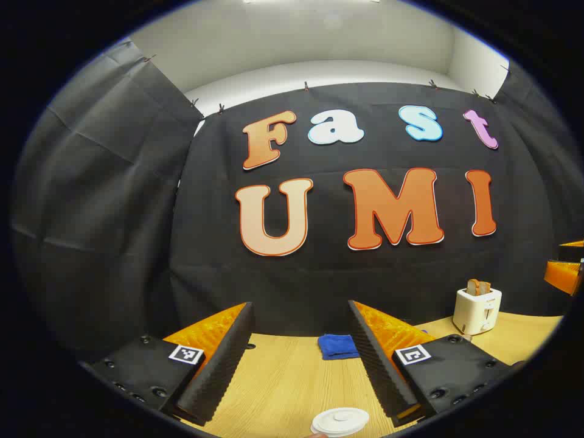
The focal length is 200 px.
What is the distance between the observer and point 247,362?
43.1cm

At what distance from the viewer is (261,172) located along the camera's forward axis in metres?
0.791

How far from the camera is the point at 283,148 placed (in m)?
0.787

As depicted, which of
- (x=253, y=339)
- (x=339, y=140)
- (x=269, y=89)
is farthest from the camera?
(x=269, y=89)

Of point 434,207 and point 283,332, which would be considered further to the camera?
point 283,332

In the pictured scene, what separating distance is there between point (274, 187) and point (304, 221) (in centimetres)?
19.6

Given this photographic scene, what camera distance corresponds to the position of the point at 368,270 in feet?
2.073

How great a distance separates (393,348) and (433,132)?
0.985 meters

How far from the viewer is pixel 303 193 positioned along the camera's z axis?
2.409 ft

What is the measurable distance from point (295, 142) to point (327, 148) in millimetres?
140

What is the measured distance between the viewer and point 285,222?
74.1 centimetres

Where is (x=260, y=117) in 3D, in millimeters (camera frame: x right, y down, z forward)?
(-165, -579, 844)

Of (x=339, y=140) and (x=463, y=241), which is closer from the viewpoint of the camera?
(x=463, y=241)

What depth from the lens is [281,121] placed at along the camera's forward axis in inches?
31.91

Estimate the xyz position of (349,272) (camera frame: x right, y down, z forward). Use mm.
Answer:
(205, 216, 650)

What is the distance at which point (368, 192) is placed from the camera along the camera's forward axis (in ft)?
2.189

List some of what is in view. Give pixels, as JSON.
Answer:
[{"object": "white teacup lid", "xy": [340, 421]}, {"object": "wooden table", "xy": [281, 389]}]

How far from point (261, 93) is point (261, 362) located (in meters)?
1.456
